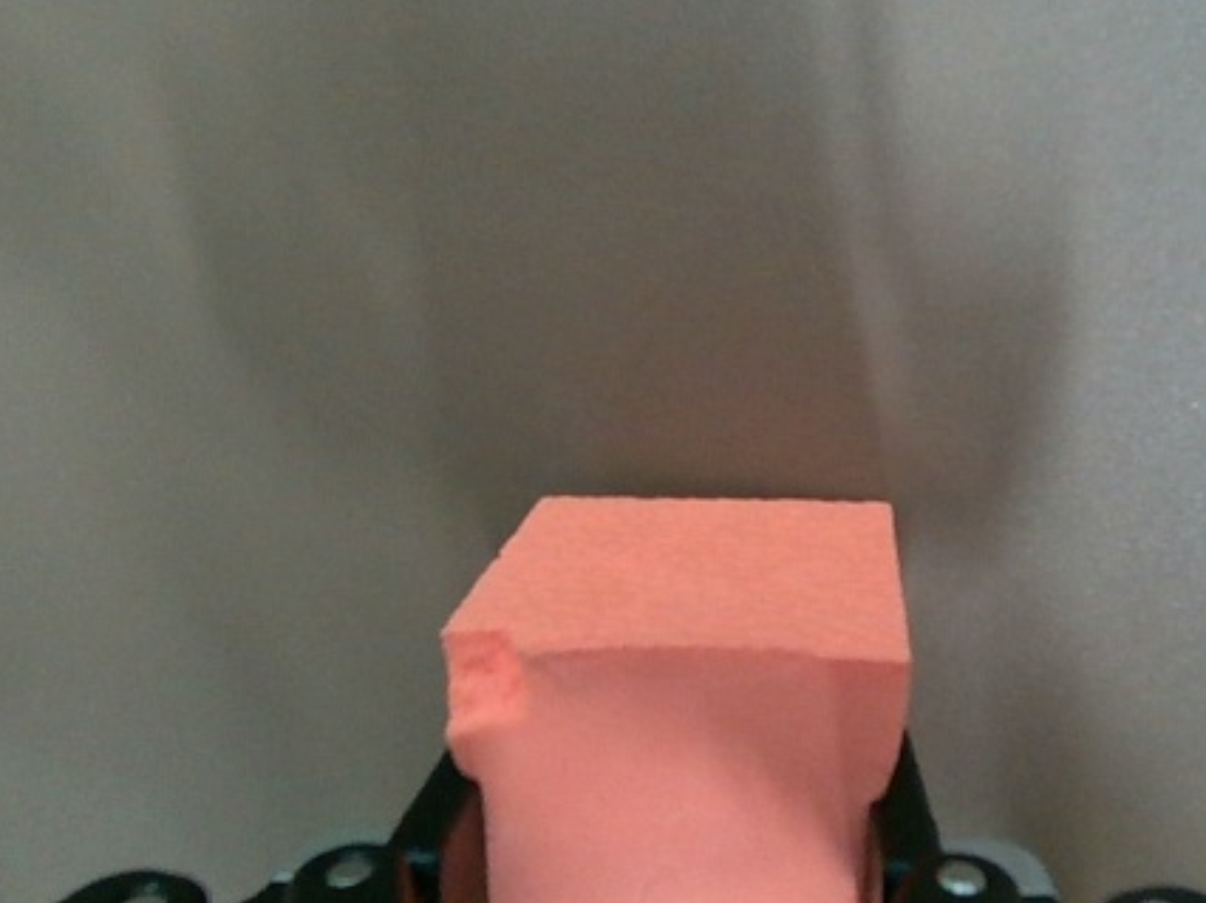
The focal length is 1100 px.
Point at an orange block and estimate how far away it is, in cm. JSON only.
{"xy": [678, 672], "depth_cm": 13.2}
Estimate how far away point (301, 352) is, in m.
0.197
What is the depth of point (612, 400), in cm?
18.8
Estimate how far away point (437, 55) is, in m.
0.177
